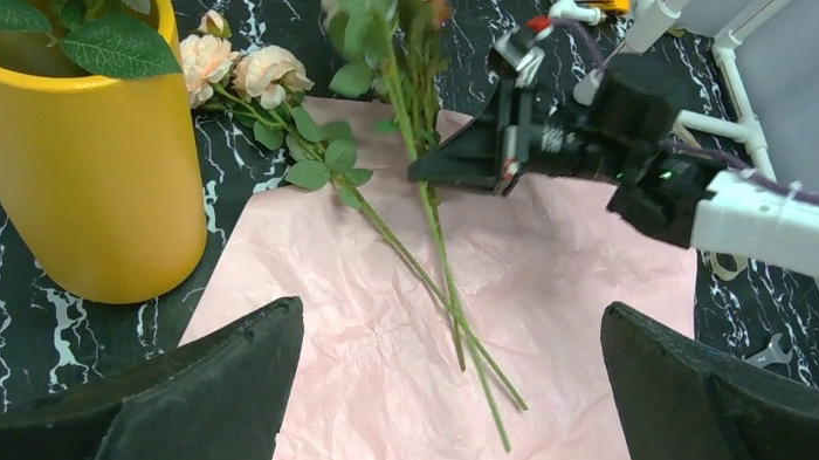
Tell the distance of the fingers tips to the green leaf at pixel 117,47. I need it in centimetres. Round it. 18 centimetres
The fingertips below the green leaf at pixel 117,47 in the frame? Yes
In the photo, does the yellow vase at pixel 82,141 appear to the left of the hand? Yes
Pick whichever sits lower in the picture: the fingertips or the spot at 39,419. The spot at 39,419
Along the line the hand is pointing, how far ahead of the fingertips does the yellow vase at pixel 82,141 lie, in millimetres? 96 millimetres
